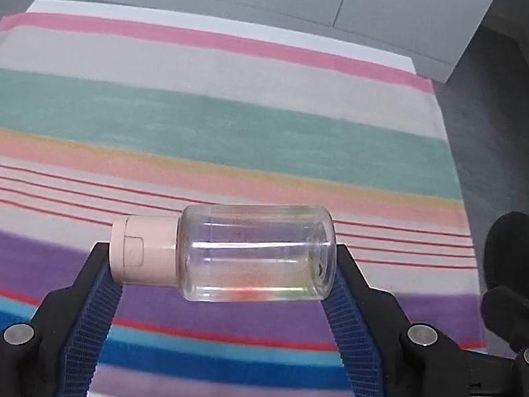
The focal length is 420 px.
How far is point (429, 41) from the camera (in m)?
1.163
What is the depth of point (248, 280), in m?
0.111
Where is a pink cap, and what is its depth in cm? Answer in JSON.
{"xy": [143, 256], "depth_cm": 10.8}
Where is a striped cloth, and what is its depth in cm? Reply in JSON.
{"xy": [79, 121], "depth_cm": 40.7}
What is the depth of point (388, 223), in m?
0.376
